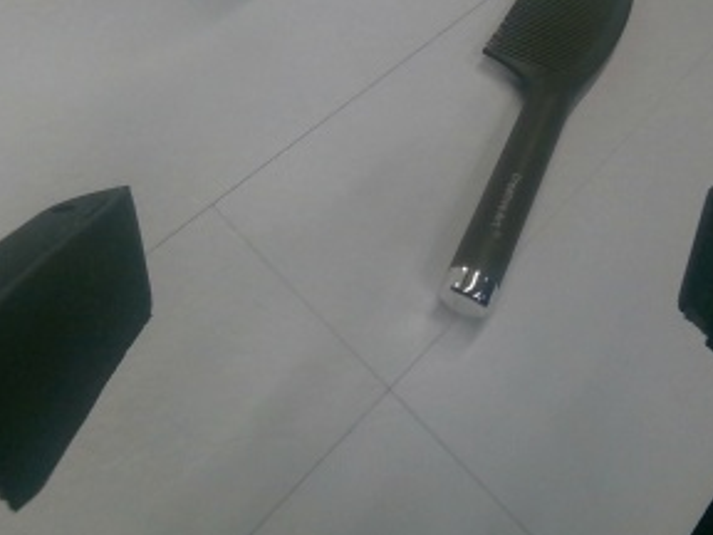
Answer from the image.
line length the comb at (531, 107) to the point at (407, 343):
11 cm
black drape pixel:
not in the image
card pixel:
no card in this image
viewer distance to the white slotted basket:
not found
